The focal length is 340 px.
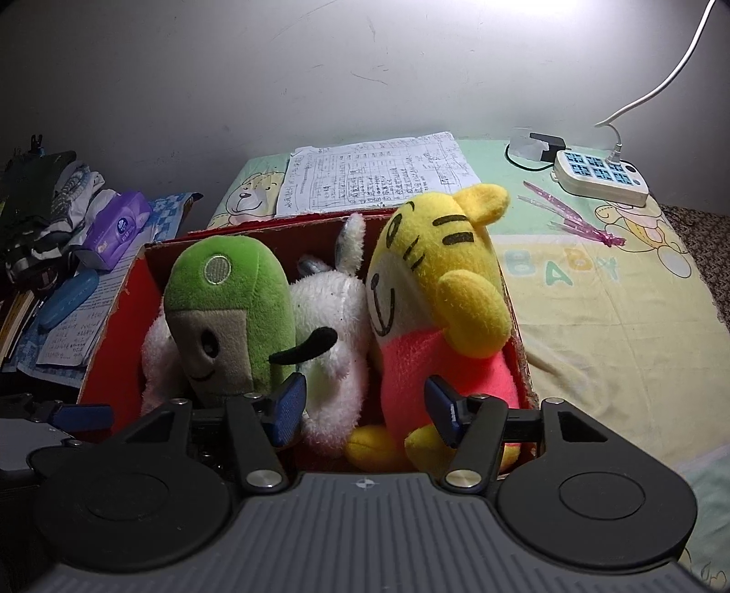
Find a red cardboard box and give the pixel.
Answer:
(114, 328)

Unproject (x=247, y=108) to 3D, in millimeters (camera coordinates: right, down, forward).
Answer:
(-220, -344, 529)

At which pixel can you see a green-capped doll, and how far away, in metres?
(228, 314), 0.153 metres

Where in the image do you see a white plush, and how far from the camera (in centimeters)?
(333, 314), 21.0 centimeters

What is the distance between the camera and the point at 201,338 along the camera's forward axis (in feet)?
0.505

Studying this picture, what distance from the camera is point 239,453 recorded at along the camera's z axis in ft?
0.211

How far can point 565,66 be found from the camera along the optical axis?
0.423 m

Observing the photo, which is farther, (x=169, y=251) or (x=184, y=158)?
(x=184, y=158)

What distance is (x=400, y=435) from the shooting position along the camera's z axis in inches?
7.21

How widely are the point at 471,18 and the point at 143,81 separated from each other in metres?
0.602

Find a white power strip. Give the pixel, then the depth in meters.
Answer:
[602, 175], 0.423 meters

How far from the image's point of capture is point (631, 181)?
1.346ft

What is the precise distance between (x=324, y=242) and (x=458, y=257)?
0.127m

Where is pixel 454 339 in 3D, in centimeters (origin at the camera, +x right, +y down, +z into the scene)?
(4.2, 2.1, 16.1)

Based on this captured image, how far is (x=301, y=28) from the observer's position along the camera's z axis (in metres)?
0.415

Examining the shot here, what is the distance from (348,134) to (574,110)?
439mm

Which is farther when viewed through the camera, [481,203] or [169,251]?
[169,251]

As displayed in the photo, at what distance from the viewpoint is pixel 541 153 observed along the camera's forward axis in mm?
500

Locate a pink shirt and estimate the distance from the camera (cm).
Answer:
(414, 366), 17.4 cm

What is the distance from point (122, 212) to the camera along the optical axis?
476 millimetres

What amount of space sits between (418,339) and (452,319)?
2.7 centimetres

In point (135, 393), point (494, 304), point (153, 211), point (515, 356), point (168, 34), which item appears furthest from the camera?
point (153, 211)
